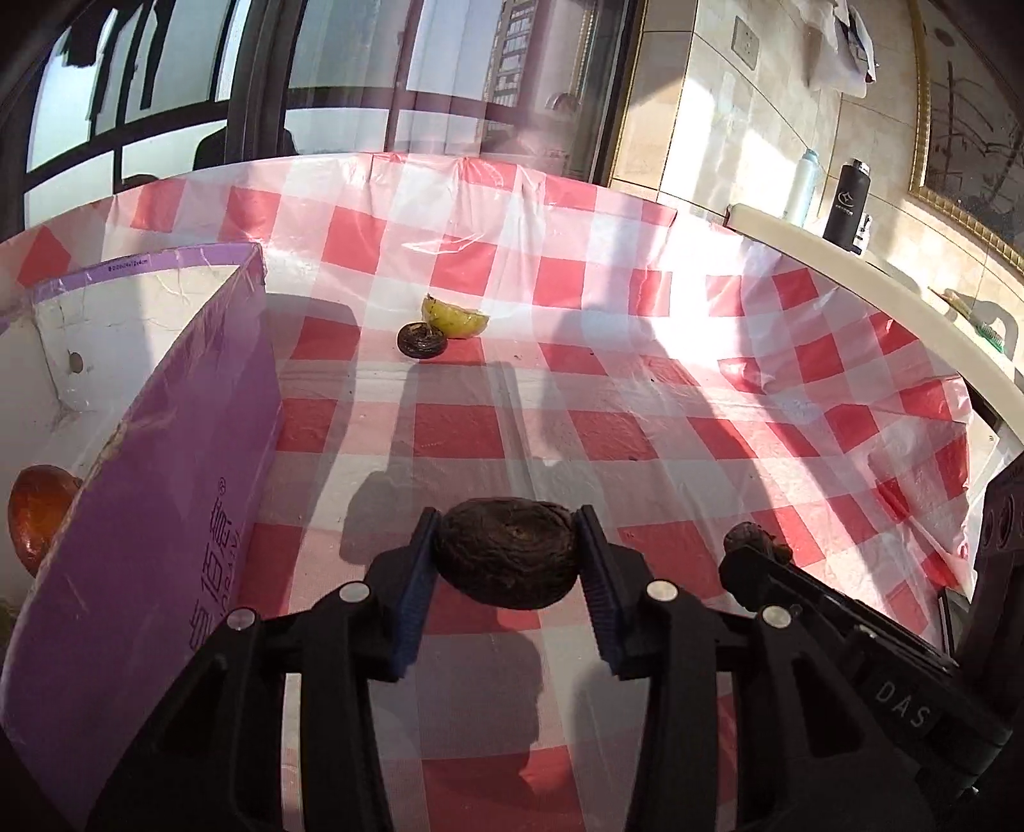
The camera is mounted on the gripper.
If the white bottle at (805, 177) were knocked straight sideways toward the farther of the photo's left and right edges, which edge would it head for, right or left?
1. right
2. left
2

If the image were flipped horizontally, which would be further left, the dark round fruit at (510, 553) or the white bottle at (805, 177)?
1. the dark round fruit
2. the white bottle
2

If a torch held at the camera lights two identical objects, which ends up lit more strongly, the dark round fruit at (510, 553) or the white bottle at (805, 177)?
1. the dark round fruit
2. the white bottle
1

If rows were numbered upward starting from the bottom edge, which of the dark round fruit at (510, 553) or the white bottle at (805, 177) would be in a lower-numbered row?
1. the dark round fruit
2. the white bottle
1

If this were one lens of a stereo pair, which would show the smaller disparity between left and right images: the white bottle at (805, 177) or the dark round fruit at (510, 553)?
1. the white bottle
2. the dark round fruit
1

